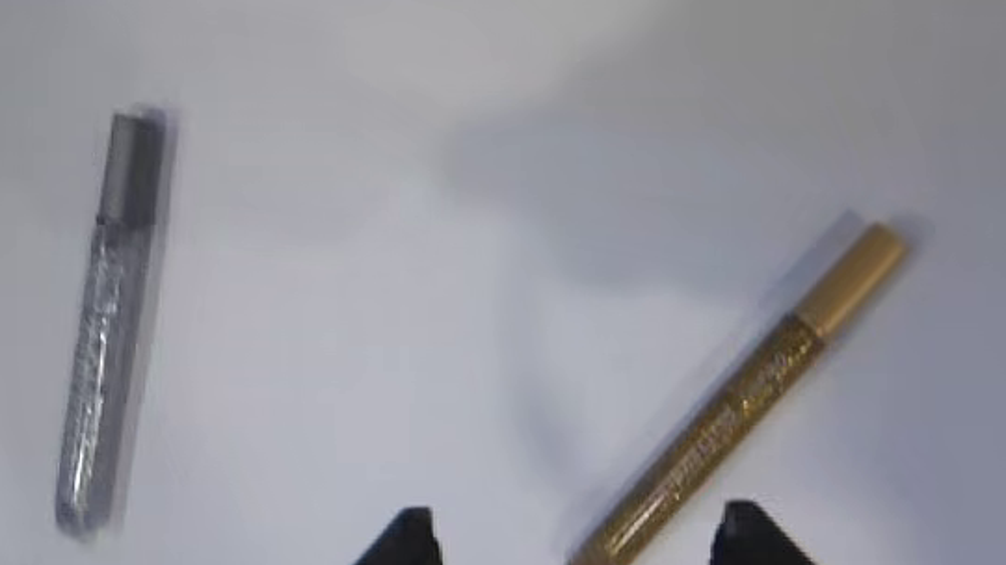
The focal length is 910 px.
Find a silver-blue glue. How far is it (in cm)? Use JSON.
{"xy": [105, 322], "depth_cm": 27.9}
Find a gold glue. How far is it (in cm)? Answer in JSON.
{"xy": [741, 409], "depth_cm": 24.8}
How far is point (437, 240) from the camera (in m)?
0.270
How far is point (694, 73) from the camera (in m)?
0.254
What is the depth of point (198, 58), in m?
0.278
